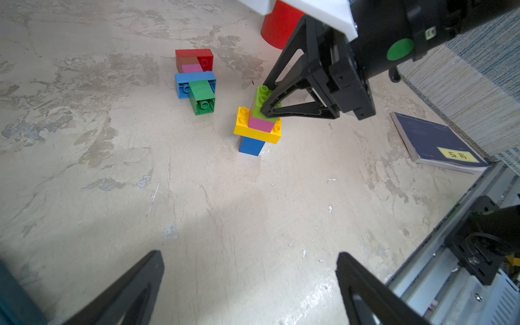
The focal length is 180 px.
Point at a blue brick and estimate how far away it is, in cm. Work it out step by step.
Position in the image: (252, 146)
Edges: (240, 143), (261, 149)
Apparent size = √((261 - 240)² + (149 - 143)²) = 22 px
Physical size ≈ 3.2 cm
Distance from the camera = focal length · physical size / apparent size = 180 · 3.2 / 22 = 26.2 cm
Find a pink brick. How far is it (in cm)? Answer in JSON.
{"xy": [188, 68], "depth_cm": 29.9}
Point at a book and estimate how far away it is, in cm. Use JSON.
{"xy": [436, 147], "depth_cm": 40.8}
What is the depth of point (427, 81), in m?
0.564
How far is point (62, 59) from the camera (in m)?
0.283
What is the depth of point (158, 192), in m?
0.223
